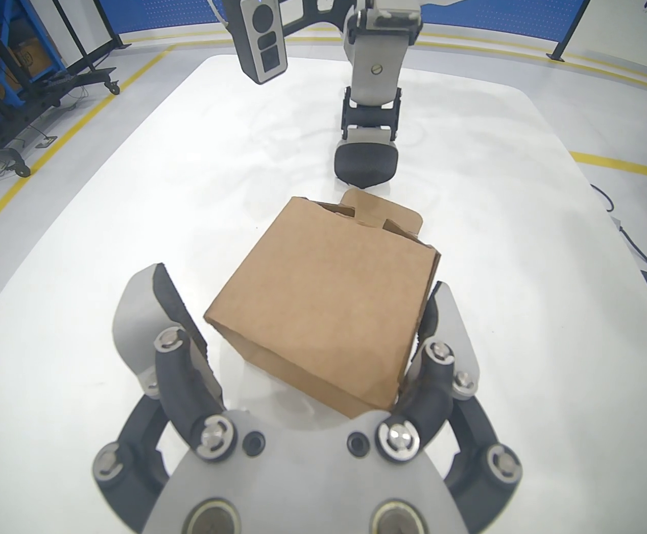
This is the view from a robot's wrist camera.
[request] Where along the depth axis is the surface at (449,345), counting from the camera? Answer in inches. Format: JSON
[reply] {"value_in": 3.6}
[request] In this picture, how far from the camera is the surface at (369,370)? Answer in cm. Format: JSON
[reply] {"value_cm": 9.5}
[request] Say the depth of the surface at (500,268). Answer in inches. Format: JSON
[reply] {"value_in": 8.7}
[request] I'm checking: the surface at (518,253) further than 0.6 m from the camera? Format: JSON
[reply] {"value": false}
